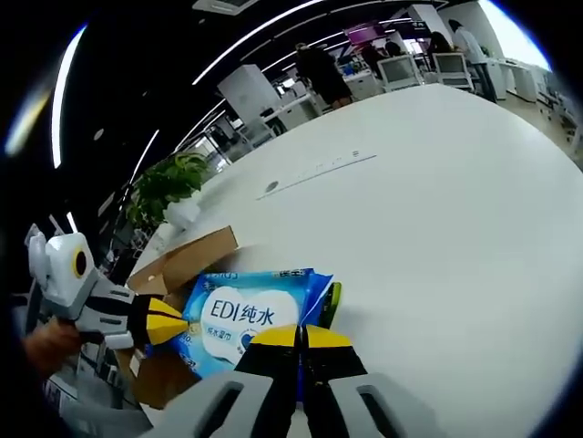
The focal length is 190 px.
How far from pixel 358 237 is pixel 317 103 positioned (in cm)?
292.5

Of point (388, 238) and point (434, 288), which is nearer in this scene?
point (434, 288)

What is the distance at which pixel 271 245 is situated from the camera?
0.979 feet

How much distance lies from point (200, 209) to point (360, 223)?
2.422 feet

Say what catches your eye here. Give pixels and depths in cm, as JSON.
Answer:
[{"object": "white table", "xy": [438, 201], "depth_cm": 18.3}]

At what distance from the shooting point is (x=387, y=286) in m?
0.160

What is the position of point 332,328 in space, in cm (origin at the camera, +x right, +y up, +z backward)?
(2.9, -8.6, -16.1)

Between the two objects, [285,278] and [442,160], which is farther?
[442,160]

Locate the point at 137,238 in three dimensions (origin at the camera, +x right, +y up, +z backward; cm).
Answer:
(-464.1, -10.0, -402.9)

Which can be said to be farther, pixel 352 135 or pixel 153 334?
pixel 352 135

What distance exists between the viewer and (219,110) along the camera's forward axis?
4557mm

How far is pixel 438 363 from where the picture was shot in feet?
0.296

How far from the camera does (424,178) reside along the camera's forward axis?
21.7 cm

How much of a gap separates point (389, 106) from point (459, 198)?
0.504m

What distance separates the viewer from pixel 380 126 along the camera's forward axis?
39.8cm

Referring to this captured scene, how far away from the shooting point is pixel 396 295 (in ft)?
0.490

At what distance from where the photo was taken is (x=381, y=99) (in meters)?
0.588

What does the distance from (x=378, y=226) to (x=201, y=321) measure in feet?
0.714
